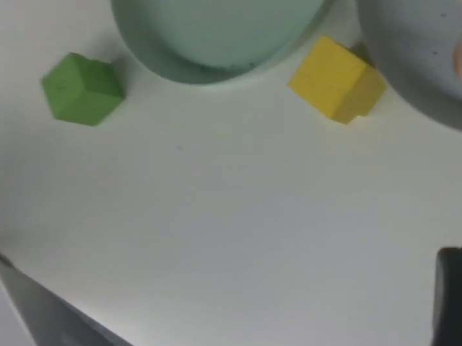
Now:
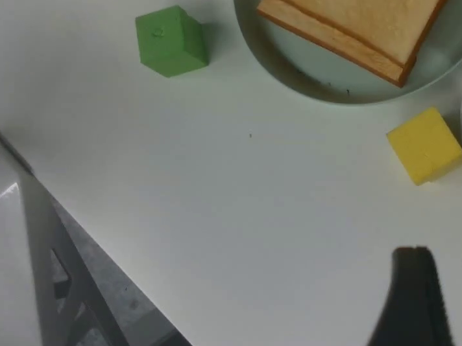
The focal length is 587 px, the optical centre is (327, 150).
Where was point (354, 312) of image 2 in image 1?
[335, 287]
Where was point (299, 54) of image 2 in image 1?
[200, 48]
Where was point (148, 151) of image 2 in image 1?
[100, 203]
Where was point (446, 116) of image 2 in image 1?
[356, 42]
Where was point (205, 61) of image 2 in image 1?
[121, 96]
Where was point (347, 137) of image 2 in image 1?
[270, 108]
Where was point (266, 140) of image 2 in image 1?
[198, 145]
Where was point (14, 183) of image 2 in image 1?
out of view
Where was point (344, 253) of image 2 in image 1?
[305, 228]
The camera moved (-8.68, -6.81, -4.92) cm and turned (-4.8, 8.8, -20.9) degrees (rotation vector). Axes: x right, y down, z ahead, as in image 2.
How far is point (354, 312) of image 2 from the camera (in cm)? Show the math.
Same point in image 1: (335, 287)
Lens distortion: small
With the camera's turn undone = (335, 287) rotated by (4.8, -8.8, 20.9) degrees = (206, 216)
Parallax in x = 206 - 354 = -148 px
Pixels from centre = 206 - 327 = -121 px
Depth = (focal length * move right - pixels from centre * move ahead) / parallax = (587 * (-8.68) - (-121) * (-4.92)) / (-148) = (-5095.16 - 595.32) / (-148) = -5690.48 / (-148) = 38.4 cm
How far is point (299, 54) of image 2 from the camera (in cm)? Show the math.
Same point in image 1: (200, 48)
Lens distortion: small
With the camera's turn undone = (200, 48) rotated by (4.8, -8.8, 20.9) degrees = (158, -66)
Parallax in x = 158 - 299 = -141 px
Pixels from centre = 158 - 327 = -169 px
Depth = (focal length * move right - pixels from centre * move ahead) / parallax = (587 * (-8.68) - (-169) * (-4.92)) / (-141) = (-5095.16 - 831.48) / (-141) = -5926.64 / (-141) = 42.0 cm
